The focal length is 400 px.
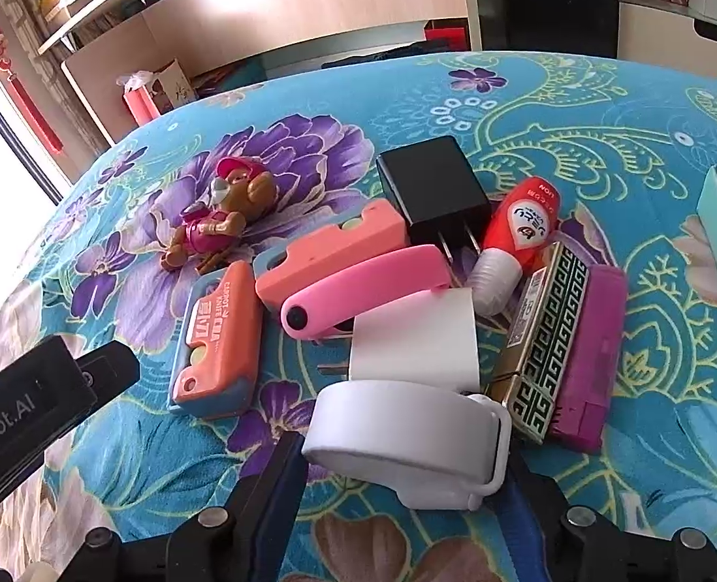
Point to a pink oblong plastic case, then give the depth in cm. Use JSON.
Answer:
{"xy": [367, 291], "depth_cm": 12.9}

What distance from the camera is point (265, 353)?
0.168 m

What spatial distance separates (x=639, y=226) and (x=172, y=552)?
0.220m

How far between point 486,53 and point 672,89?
0.166 meters

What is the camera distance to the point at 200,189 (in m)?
0.276

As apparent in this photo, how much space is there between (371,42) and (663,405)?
1609 mm

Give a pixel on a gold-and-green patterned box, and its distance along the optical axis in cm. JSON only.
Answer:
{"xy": [547, 346], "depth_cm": 12.4}

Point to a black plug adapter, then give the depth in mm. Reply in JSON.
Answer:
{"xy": [432, 189], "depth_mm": 172}

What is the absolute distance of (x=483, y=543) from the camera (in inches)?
4.00

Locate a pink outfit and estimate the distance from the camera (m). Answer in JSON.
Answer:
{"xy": [216, 207], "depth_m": 0.212}

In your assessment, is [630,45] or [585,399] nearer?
[585,399]

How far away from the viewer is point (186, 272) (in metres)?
0.222

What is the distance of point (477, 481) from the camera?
84mm

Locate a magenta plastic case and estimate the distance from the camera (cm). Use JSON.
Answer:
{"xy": [589, 346], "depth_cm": 12.6}

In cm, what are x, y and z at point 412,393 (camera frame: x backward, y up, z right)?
(-9.1, -2.4, 1.2)

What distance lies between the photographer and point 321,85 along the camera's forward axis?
1.099ft

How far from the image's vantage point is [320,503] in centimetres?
12.2

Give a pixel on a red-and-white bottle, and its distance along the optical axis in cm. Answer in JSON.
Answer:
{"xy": [513, 241], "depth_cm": 15.4}

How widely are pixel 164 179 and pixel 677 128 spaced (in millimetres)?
397

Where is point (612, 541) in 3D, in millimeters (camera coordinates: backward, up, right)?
(-56, -49, 50)

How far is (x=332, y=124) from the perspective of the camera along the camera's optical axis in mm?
278

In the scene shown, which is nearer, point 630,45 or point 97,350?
point 97,350
